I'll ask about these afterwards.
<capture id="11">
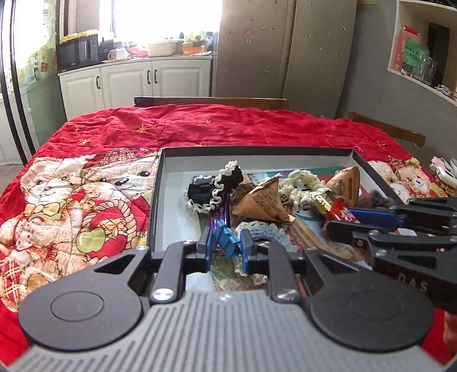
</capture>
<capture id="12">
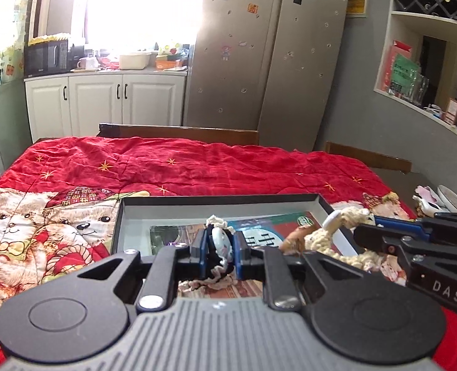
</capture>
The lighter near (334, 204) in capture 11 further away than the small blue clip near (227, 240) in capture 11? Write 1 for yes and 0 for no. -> 1
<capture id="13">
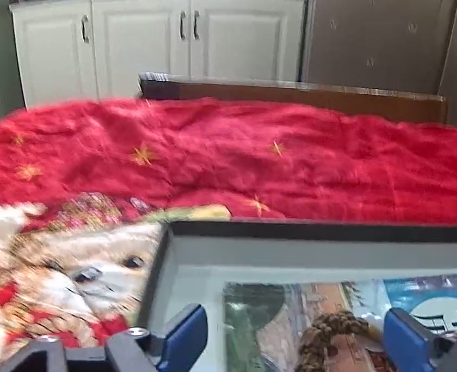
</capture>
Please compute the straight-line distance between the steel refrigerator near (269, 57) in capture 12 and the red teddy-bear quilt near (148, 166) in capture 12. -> 111.5 cm.
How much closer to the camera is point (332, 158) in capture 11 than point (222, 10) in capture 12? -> 65.4 cm.
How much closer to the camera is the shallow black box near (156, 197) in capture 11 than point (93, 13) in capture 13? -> 137.7 cm.
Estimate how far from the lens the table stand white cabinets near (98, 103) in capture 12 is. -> 144.6 cm.
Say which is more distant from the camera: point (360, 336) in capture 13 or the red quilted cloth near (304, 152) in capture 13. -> The red quilted cloth near (304, 152) in capture 13.
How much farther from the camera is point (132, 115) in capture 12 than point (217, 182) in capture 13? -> 119.5 cm.
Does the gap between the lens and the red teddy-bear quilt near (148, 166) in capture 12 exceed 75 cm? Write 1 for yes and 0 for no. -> 0
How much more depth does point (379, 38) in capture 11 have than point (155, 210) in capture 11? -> 66.1 cm.
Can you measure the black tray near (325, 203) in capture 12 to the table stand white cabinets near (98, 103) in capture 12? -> 168.3 cm.
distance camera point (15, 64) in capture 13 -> 188.7 cm.
